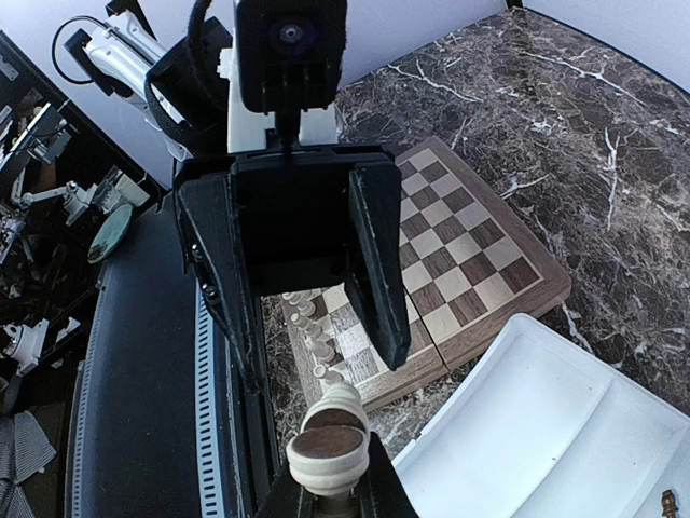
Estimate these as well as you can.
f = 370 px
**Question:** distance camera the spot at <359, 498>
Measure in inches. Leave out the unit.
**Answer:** 2.5

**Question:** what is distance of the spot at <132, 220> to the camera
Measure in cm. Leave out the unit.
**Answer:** 89.3

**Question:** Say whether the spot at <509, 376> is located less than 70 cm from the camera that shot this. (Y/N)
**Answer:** Y

